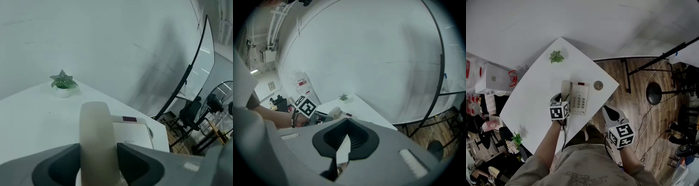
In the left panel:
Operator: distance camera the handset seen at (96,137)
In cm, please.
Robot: 8.5 cm, roughly.
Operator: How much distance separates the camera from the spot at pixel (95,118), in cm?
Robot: The depth is 10.0 cm.
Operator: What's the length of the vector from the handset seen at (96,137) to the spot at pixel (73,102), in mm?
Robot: Looks like 221 mm.
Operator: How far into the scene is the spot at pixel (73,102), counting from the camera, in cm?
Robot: It's roughly 26.1 cm from the lens.
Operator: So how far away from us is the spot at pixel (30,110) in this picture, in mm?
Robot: About 152 mm from the camera.
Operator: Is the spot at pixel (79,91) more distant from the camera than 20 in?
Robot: No
